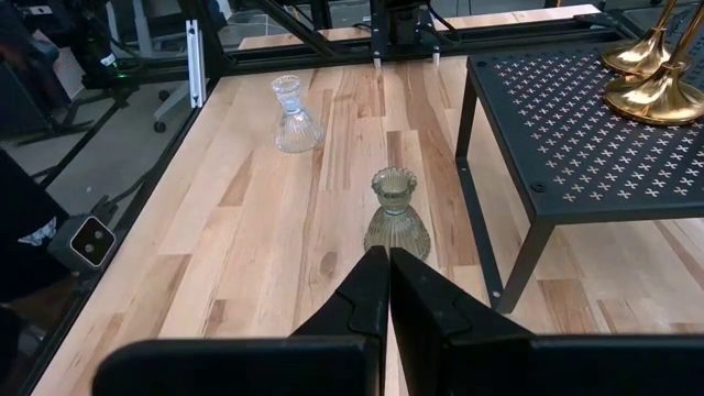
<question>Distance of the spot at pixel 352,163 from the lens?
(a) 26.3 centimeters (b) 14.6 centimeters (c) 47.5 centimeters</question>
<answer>c</answer>
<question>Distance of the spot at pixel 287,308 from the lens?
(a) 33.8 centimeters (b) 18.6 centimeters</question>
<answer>a</answer>
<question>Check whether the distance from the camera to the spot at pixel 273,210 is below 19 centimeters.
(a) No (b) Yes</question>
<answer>a</answer>
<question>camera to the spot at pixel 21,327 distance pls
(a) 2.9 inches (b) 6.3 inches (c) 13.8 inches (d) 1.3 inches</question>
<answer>c</answer>
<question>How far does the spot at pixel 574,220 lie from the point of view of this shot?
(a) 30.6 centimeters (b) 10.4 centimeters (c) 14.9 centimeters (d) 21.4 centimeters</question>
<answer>d</answer>
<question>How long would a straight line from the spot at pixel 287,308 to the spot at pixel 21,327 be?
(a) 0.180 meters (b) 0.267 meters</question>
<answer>b</answer>
